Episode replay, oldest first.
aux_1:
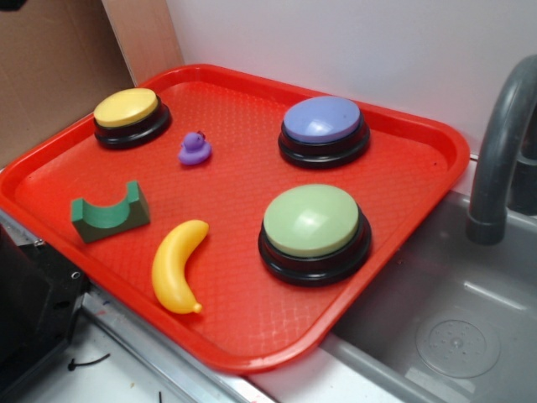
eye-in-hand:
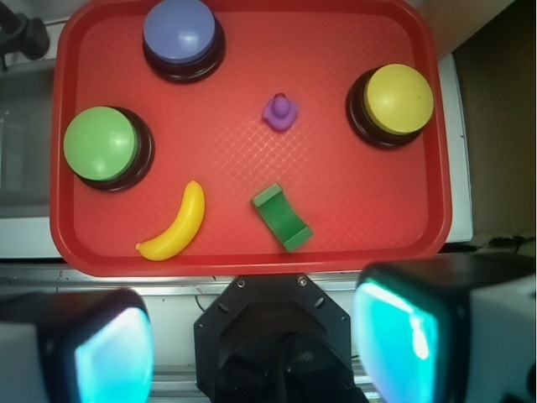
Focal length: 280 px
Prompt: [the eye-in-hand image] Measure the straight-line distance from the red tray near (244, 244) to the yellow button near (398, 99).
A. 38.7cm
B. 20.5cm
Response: B. 20.5cm

